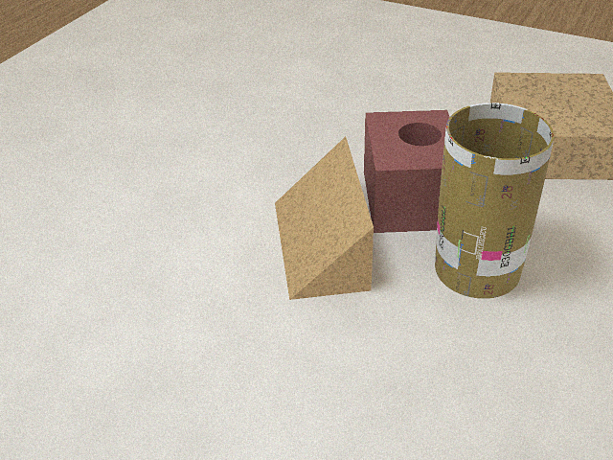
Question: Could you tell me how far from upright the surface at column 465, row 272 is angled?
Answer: 2 degrees

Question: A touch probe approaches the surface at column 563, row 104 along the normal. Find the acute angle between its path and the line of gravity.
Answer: 0 degrees

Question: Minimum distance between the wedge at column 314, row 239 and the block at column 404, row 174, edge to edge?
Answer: 1.5 cm

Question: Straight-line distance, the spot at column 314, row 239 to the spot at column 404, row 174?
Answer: 8.8 cm

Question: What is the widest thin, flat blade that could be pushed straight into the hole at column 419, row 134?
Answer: 3.6 cm

